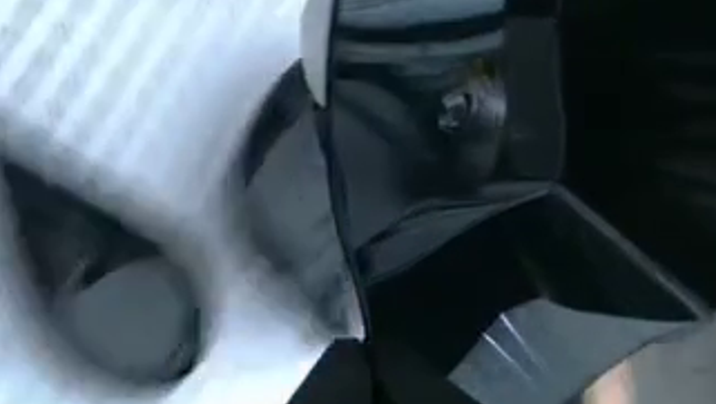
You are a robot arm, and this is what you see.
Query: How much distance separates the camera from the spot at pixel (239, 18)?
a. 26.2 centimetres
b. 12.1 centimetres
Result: a.
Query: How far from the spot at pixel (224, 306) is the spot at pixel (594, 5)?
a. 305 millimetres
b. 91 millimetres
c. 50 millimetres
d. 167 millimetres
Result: d.
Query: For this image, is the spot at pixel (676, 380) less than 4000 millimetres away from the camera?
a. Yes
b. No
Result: a.
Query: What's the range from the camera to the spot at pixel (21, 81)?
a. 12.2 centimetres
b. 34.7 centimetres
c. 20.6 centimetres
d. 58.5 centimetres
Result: c.
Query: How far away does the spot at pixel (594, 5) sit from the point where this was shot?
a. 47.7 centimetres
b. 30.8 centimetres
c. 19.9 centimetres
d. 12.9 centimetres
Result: d.
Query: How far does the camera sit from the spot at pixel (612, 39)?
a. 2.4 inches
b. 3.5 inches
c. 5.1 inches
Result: c.
